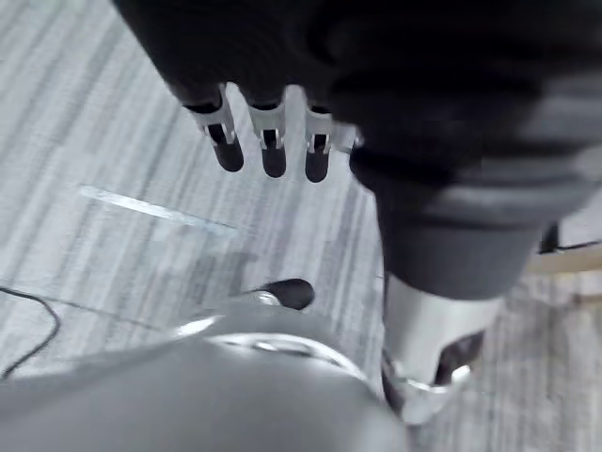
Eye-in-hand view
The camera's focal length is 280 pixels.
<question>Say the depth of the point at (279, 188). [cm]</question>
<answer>~62.4 centimeters.</answer>
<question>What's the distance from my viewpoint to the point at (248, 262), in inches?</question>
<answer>~23.3 inches.</answer>
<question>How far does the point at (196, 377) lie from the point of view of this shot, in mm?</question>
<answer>~94 millimeters.</answer>
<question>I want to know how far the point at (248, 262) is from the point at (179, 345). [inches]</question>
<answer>~19.2 inches.</answer>
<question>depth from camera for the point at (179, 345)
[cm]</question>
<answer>~11.1 centimeters.</answer>
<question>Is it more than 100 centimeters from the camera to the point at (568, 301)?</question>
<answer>No.</answer>
